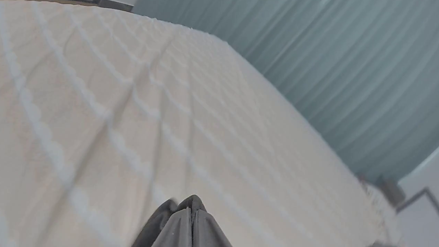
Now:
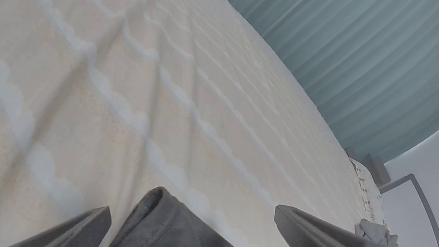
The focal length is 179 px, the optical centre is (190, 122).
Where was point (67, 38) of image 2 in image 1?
[91, 104]
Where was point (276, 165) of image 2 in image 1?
[267, 198]
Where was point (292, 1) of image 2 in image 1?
[288, 36]
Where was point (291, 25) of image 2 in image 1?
[289, 59]
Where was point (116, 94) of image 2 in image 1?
[129, 148]
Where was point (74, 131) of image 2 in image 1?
[101, 176]
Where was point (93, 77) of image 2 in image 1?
[112, 136]
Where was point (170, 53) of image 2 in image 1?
[171, 109]
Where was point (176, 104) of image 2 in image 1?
[175, 153]
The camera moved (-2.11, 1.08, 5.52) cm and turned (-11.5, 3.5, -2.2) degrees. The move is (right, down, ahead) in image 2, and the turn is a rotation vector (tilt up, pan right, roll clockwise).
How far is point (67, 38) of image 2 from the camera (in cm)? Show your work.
In image 1: (91, 104)
Lens distortion: too large to triangulate
Depth by eye ~ 14.0 cm
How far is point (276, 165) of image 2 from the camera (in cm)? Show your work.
In image 1: (267, 198)
Lens distortion: too large to triangulate
Depth by eye ~ 25.8 cm
